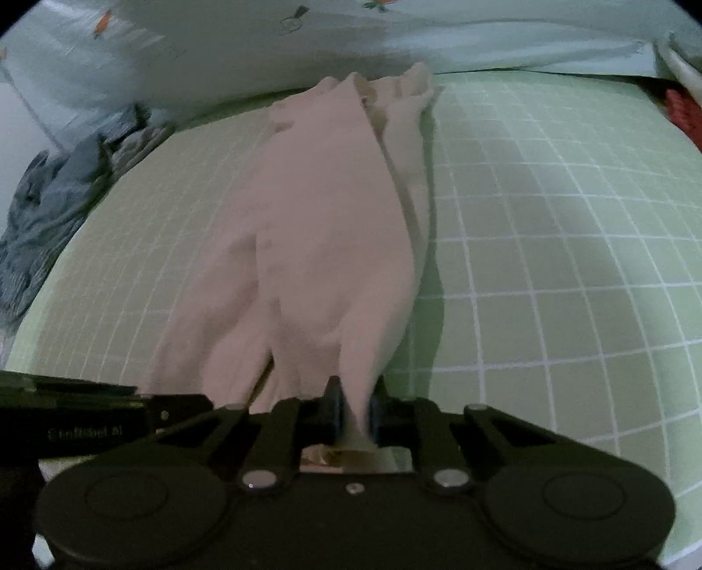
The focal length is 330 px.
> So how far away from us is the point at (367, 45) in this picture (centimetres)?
34.6 cm
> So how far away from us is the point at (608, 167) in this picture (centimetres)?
21.8 cm
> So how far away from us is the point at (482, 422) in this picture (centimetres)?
7.4 cm
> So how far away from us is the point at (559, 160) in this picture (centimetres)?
23.2 cm
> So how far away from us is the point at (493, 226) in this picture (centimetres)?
20.3 cm
